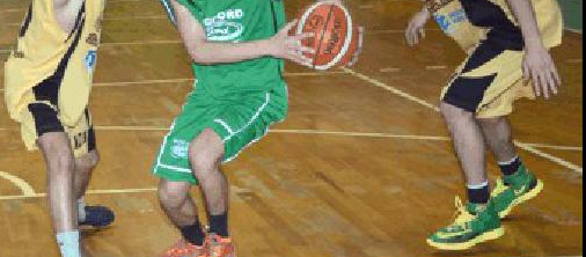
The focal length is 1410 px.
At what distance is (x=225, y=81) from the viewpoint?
5.35m

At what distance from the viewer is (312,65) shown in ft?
16.8

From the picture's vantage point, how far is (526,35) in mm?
5243

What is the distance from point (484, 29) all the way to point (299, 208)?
4.12 ft

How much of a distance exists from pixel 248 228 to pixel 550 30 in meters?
1.54

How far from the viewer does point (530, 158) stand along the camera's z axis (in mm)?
7650

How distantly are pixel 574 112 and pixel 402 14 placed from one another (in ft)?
22.3

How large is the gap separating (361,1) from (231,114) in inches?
492

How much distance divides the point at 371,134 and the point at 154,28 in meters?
7.30

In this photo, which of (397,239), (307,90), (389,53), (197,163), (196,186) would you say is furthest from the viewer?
(389,53)

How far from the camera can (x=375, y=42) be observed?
1346 cm

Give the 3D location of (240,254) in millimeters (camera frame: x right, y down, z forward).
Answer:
(-214, 510, 5751)

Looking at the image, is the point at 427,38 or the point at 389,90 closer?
the point at 389,90

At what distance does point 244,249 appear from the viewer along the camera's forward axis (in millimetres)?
5823

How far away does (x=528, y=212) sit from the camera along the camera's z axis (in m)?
6.43

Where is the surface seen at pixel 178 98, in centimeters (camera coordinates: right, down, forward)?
(-83, -21, 1021)

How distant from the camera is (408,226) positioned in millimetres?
6208

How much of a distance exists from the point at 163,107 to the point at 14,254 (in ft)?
13.5

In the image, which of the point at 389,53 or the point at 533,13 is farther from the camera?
the point at 389,53

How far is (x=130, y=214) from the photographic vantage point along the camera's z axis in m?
6.48

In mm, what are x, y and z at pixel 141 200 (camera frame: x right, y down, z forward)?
(-727, 351, 6782)

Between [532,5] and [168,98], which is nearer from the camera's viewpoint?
[532,5]

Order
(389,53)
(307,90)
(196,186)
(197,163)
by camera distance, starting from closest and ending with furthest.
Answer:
(197,163), (196,186), (307,90), (389,53)
